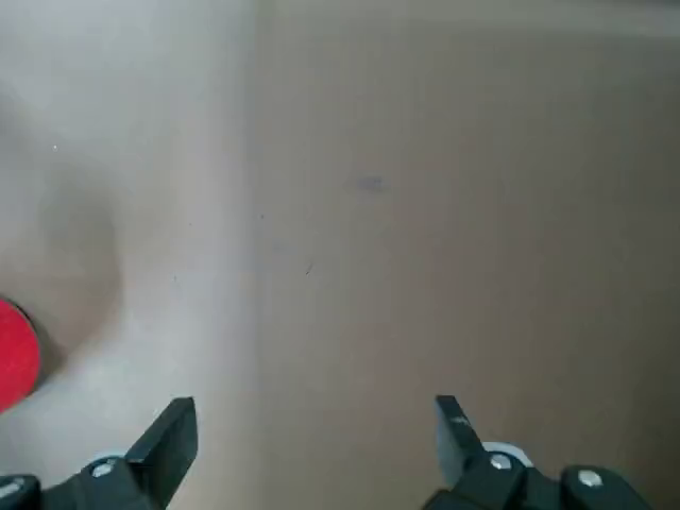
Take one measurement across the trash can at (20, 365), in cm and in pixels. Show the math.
Physical size ≈ 12.8 cm
Edges: (20, 309), (20, 401)
Apparent size = 401 - 309 = 92 px
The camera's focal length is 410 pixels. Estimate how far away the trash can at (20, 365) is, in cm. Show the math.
Distance from the camera = focal length · physical size / apparent size = 410 · 12.8 / 92 = 57.0 cm
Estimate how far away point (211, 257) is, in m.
0.598
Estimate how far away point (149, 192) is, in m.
0.583
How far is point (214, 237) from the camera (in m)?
0.595
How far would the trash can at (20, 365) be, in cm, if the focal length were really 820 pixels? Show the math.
Distance from the camera = focal length · physical size / apparent size = 820 · 12.8 / 92 = 114.1 cm
